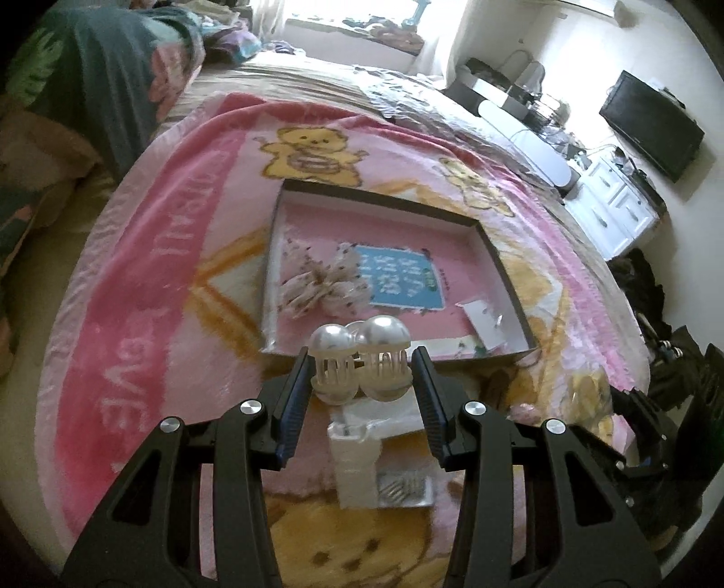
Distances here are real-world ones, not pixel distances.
How far is the spot at pixel (346, 120) located from the spot at pixel (147, 253)? -> about 503 millimeters
Distance from camera: which is greater, the spot at pixel (255, 97) or the spot at pixel (335, 108)? -> the spot at pixel (335, 108)
So how far away from us is the spot at pixel (464, 206) in this picture? -> about 504 millimeters
The spot at pixel (379, 83) is how far from the camera? -> about 1035 millimeters
camera to the spot at pixel (147, 253) distance pls -> about 239 millimeters
The spot at pixel (407, 184) or the spot at pixel (346, 120): which one is nearer the camera? -> the spot at pixel (407, 184)
What's the straight distance from the spot at pixel (335, 108) over to the spot at pixel (255, 97)? -> about 191 millimeters
